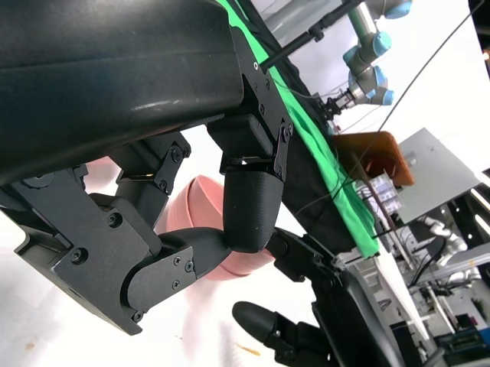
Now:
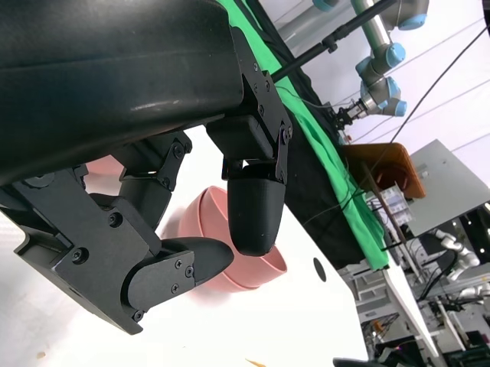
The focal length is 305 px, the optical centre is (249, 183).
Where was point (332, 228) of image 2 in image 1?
[323, 218]
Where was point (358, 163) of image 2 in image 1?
[347, 152]
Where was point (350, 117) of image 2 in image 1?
[338, 107]
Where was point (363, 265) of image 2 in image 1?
[354, 253]
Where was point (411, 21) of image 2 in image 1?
[397, 10]
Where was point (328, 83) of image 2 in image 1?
[316, 74]
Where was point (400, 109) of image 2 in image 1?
[388, 98]
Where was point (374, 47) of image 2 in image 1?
[360, 35]
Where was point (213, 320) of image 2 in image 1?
[205, 309]
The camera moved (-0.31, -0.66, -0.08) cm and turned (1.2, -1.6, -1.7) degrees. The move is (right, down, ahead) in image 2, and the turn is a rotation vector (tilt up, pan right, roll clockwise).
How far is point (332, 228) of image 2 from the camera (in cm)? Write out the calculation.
Same point in image 1: (323, 218)
Lens distortion: small
Corrected for the turn = (323, 218) rotated by (-1.2, 1.6, 1.7) degrees = (331, 227)
Shift in x = 331 − 332 = -1 px, too small to triangulate
Estimated depth ≈ 103.3 cm
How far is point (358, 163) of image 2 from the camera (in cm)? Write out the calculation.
Same point in image 1: (347, 152)
Lens distortion: small
Corrected for the turn = (347, 152) rotated by (-1.2, 1.6, 1.7) degrees = (357, 161)
Shift in y = 161 − 163 = -2 px, too small to triangulate
Estimated depth ≈ 118.8 cm
